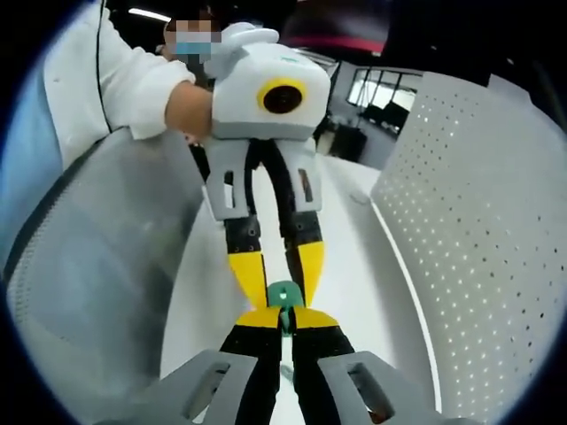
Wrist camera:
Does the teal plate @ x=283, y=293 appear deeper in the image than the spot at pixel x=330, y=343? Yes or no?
Yes
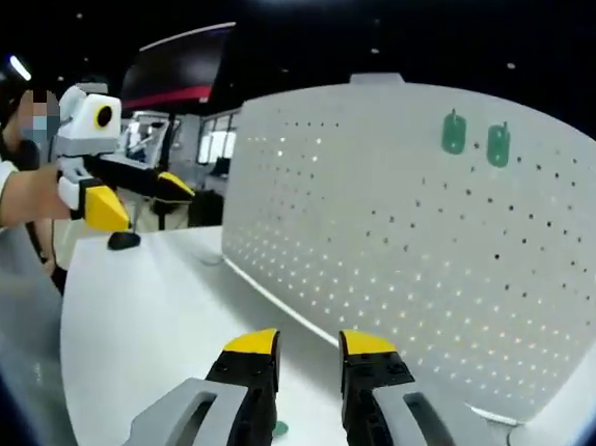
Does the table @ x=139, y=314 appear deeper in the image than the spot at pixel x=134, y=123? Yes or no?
No
